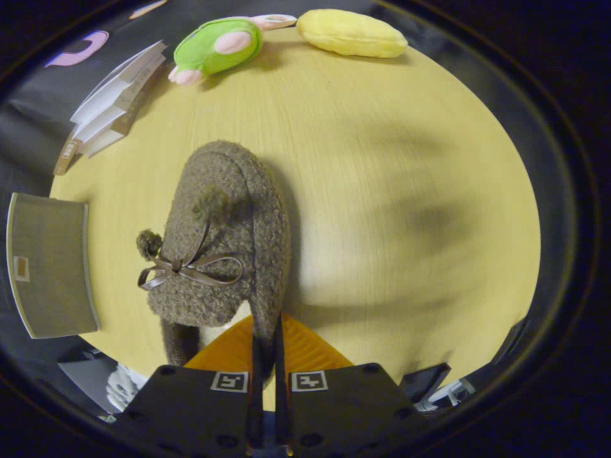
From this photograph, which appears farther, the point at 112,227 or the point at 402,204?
the point at 112,227

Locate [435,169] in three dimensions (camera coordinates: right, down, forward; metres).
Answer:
(0.134, -0.068, 0.173)

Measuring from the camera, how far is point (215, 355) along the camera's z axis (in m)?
0.079

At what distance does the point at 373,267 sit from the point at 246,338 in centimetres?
11.8

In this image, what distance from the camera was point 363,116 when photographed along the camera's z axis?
0.187 meters

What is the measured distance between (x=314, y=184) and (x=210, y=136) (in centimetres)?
14.4

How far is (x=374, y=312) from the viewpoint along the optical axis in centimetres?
16.3

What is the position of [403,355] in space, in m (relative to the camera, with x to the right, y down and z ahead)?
(0.103, 0.138, 0.151)

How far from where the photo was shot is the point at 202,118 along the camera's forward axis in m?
0.212

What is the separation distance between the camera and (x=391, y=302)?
0.162 meters

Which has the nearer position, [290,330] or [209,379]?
[209,379]

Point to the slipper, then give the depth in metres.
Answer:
(223, 242), 0.114 metres

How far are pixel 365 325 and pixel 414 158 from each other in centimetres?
18.4

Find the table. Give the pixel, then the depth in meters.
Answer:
(369, 191), 0.178 meters

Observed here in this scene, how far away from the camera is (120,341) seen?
0.572 feet

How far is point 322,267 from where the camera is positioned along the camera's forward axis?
6.83 inches

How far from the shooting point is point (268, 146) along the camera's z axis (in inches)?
7.67

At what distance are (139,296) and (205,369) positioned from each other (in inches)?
8.11

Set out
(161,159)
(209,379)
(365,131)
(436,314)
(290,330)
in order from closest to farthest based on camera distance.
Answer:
1. (209,379)
2. (290,330)
3. (436,314)
4. (365,131)
5. (161,159)
